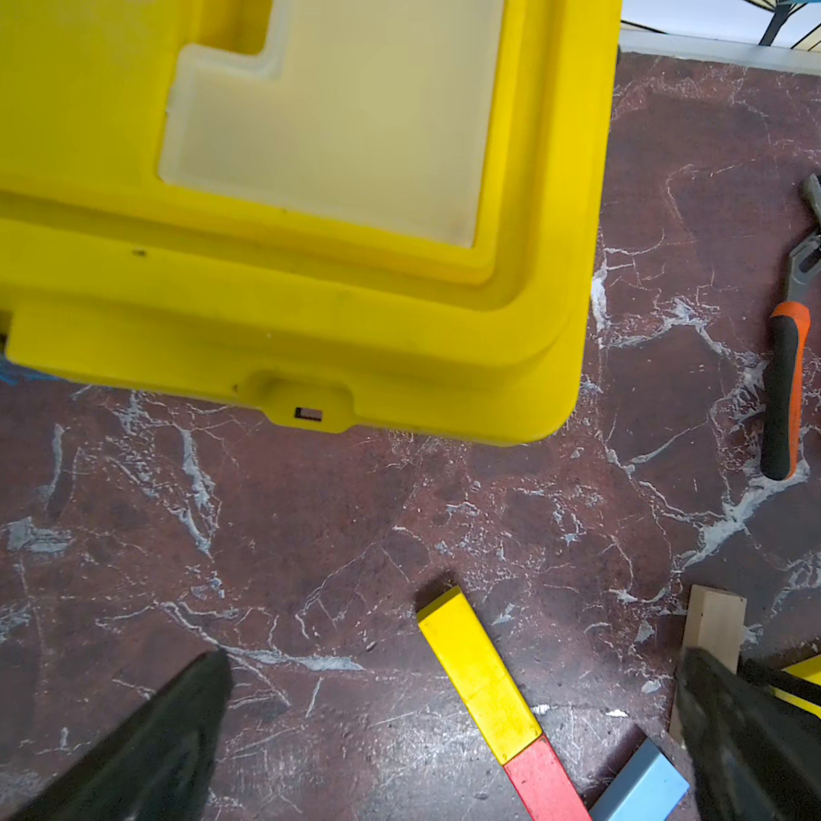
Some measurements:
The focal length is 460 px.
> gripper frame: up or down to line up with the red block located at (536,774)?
Down
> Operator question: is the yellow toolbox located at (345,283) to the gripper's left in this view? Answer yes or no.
Yes
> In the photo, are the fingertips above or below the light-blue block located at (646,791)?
Above
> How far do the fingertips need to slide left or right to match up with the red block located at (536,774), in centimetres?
4.9 cm right
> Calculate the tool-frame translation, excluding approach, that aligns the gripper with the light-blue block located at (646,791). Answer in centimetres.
11.5 cm right, then 22.4 cm down
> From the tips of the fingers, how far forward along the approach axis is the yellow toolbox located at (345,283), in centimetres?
Around 3.9 cm
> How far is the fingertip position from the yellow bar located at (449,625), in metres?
Around 0.177 m
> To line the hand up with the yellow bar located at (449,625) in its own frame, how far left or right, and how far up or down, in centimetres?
0.1 cm left, then 13.2 cm down
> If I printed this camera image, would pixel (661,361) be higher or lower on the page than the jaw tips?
Higher
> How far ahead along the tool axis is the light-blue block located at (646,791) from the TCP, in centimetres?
Around 8.5 cm
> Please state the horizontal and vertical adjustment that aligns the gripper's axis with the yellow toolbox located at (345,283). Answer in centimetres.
2.3 cm left, then 6.5 cm up
